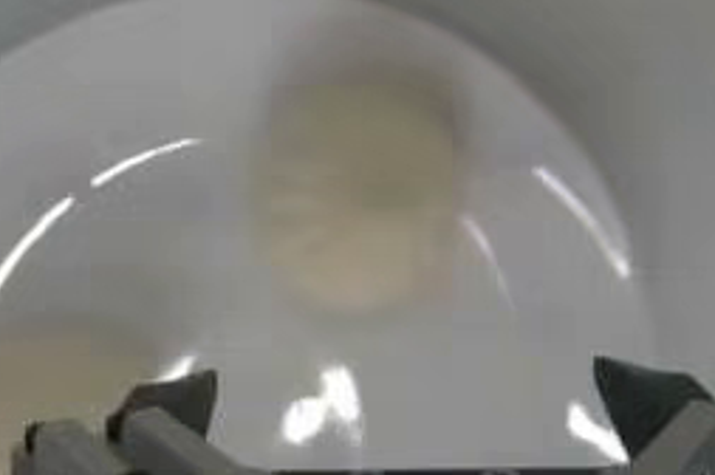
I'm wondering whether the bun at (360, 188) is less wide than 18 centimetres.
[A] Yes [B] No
A
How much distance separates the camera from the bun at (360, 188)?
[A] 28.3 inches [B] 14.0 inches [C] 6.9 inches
B
